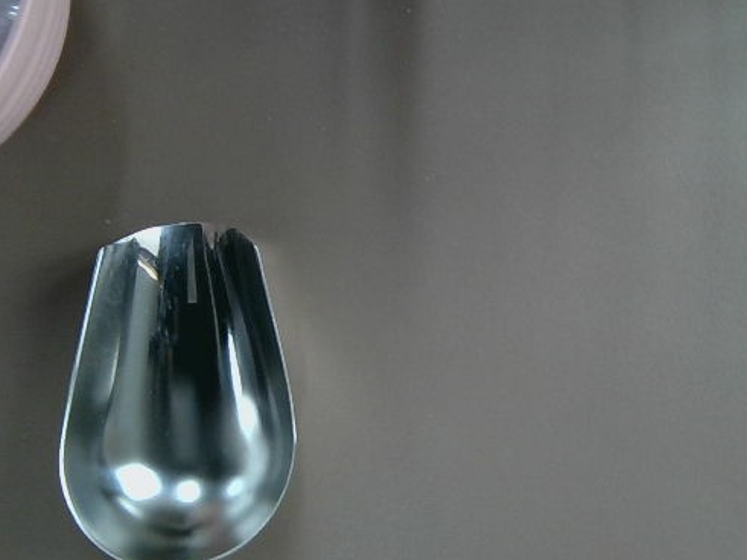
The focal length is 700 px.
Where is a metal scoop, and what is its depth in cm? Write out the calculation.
Pixel: (178, 426)
Edge pixels: (65, 411), (293, 453)
Apparent size = √((293 − 65)² + (453 − 411)²) = 232 px
Physical size ≈ 9.8 cm
Distance = focal length × physical size / apparent size = 700 × 9.8 / 232 = 29.6 cm
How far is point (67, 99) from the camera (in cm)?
32.7
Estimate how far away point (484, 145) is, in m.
0.340
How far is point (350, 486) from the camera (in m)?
0.339
